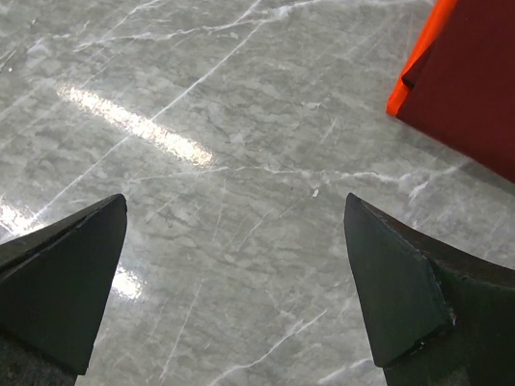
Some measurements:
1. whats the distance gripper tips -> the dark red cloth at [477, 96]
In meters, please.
0.259
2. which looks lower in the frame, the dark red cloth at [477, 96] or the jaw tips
the jaw tips
